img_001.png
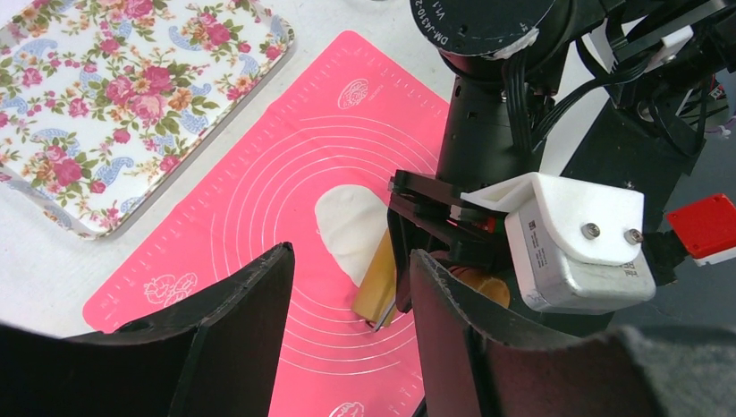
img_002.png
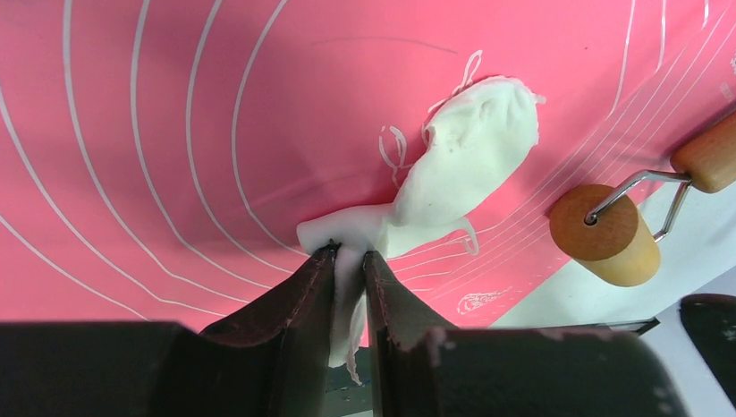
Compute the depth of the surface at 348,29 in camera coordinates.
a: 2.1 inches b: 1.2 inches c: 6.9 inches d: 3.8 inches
d: 3.8 inches
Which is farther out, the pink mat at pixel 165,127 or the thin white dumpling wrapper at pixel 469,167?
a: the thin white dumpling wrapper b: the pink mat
a: the thin white dumpling wrapper
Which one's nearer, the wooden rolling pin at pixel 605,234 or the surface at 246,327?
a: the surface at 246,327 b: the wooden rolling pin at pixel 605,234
a: the surface at 246,327
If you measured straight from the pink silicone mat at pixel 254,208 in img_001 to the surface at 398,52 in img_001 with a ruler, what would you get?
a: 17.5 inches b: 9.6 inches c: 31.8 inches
b: 9.6 inches
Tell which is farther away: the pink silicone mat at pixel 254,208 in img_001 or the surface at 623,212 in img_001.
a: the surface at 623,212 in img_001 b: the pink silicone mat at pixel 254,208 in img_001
b: the pink silicone mat at pixel 254,208 in img_001
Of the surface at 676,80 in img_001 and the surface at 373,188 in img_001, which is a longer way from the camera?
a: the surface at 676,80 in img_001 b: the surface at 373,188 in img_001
a: the surface at 676,80 in img_001
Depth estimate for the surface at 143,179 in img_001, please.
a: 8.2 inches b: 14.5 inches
b: 14.5 inches
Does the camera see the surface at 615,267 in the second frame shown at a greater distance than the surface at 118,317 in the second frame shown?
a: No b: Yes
b: Yes
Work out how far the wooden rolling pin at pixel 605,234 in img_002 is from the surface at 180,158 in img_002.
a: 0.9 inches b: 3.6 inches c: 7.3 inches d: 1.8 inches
c: 7.3 inches
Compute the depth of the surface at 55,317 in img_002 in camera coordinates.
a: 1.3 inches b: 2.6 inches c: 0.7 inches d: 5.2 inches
d: 5.2 inches
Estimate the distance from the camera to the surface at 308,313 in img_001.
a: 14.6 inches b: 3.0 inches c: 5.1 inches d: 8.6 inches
a: 14.6 inches
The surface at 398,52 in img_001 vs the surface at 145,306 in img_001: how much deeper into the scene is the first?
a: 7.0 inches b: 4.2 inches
b: 4.2 inches
